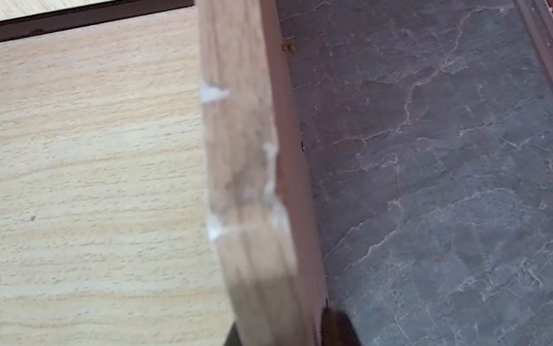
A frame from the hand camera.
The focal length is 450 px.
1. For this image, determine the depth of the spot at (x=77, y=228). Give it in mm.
about 185 millimetres
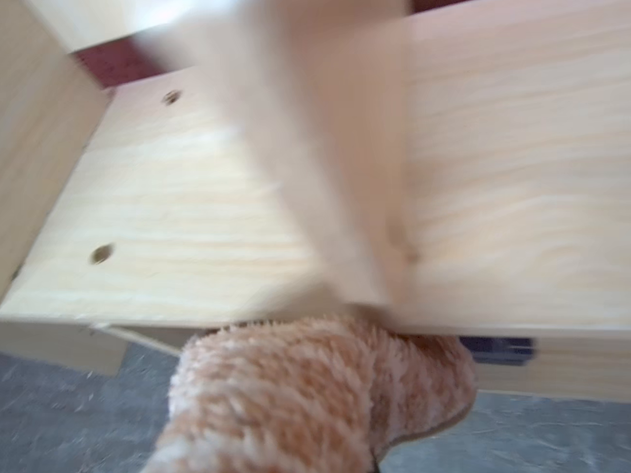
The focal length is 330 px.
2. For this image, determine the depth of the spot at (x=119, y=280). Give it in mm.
about 142 millimetres
